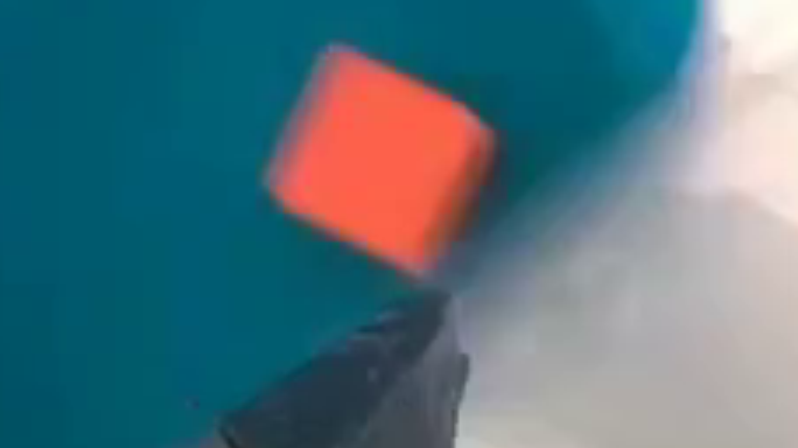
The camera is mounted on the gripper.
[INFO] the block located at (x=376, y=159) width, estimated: 3.8 cm
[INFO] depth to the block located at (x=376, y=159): 21.0 cm
